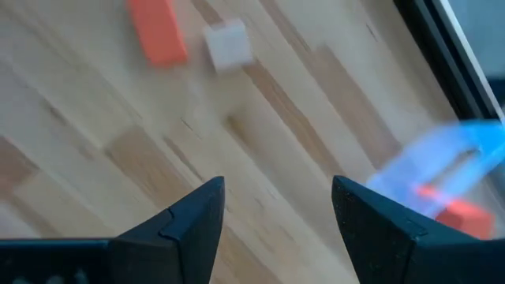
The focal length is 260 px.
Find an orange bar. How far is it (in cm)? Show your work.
Pixel: (153, 15)
Endpoints: (139, 37), (176, 24)
Size in pixels = √((176 − 139)² + (37 − 24)²) = 39 px
Physical size ≈ 2.8 cm
Distance = focal length × physical size ÷ size in pixels = 260 × 2.8 ÷ 39 = 18.7 cm
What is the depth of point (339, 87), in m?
0.232
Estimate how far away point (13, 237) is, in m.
0.211
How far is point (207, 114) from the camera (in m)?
0.218
